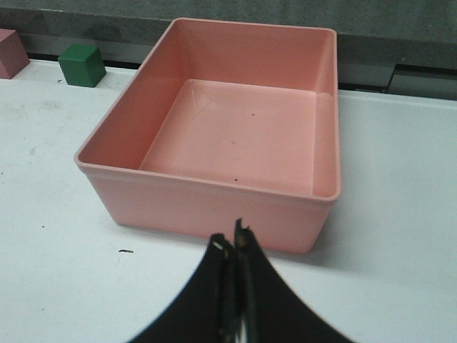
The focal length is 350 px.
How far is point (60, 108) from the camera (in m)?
0.55
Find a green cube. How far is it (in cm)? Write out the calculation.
Position in the image: (81, 61)
Opposite edges: (76, 44), (88, 86)
Size in pixels = √((88 - 76)² + (86 - 44)²) = 44 px
Real size ≈ 7.1 cm
Depth = focal length · real size / size in pixels = 350 · 7.1 / 44 = 56.5 cm
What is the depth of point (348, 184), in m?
0.43
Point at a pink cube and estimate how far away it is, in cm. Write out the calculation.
Position in the image: (13, 56)
Opposite edges: (14, 31), (14, 75)
Size in pixels = 75 - 31 = 44 px
Real size ≈ 7.3 cm
Depth = focal length · real size / size in pixels = 350 · 7.3 / 44 = 58.1 cm
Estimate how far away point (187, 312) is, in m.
0.07
